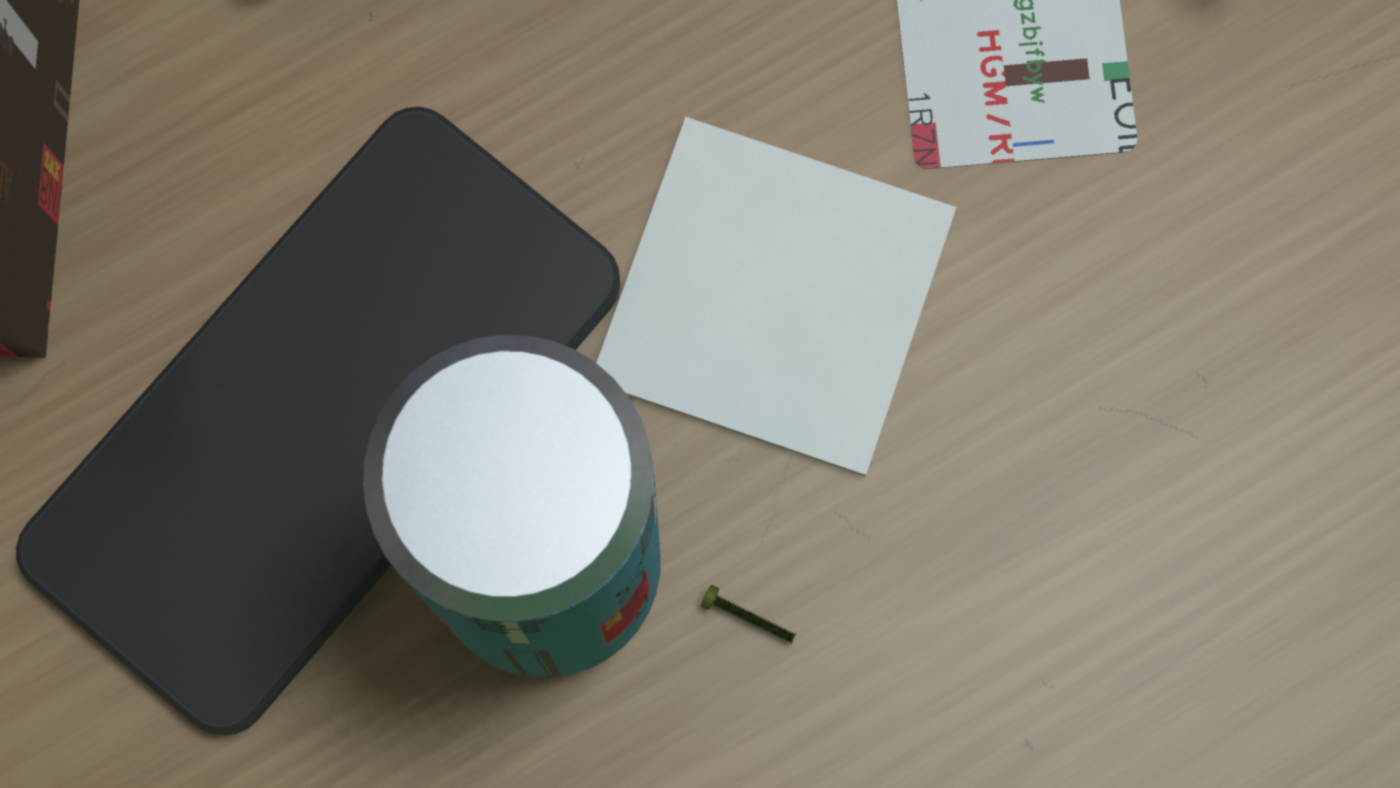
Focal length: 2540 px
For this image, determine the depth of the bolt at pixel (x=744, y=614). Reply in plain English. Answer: Looks like 58.5 cm.
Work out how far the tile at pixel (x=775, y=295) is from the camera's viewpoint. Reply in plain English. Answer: Roughly 60.0 cm from the viewpoint.
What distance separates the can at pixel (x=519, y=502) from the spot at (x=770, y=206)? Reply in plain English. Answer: roughly 16.7 cm
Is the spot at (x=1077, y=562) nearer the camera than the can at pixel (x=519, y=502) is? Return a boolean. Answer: false
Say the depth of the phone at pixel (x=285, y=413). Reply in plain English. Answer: 58.9 cm from the camera.
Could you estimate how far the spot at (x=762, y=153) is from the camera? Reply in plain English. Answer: Approximately 60.7 cm.
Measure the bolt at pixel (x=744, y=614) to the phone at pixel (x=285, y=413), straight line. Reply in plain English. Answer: Approximately 11.6 cm.
